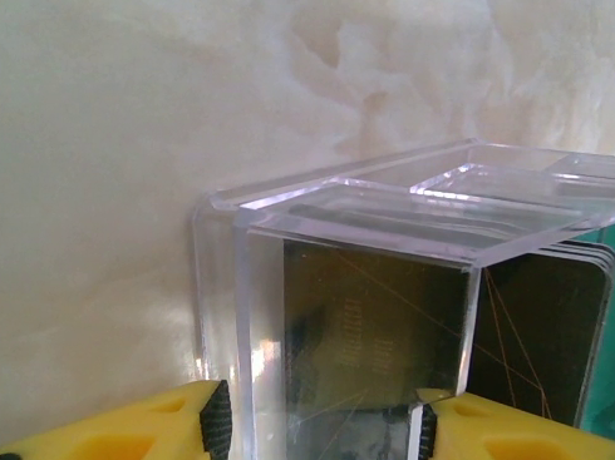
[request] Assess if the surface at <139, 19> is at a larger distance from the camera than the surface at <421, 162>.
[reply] no
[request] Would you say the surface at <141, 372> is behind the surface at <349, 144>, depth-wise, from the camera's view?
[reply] no
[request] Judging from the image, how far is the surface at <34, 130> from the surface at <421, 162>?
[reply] about 9.3 centimeters
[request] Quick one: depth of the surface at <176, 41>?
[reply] about 7.9 centimeters
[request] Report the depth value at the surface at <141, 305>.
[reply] about 8.6 centimeters
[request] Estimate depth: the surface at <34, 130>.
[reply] about 6.8 centimeters
